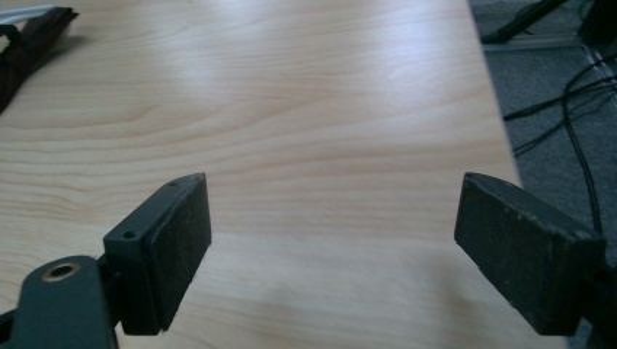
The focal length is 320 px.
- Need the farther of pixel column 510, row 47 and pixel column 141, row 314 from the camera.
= pixel column 510, row 47
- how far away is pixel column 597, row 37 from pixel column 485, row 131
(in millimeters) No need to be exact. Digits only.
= 1346
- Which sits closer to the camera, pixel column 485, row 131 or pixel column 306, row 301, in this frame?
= pixel column 306, row 301
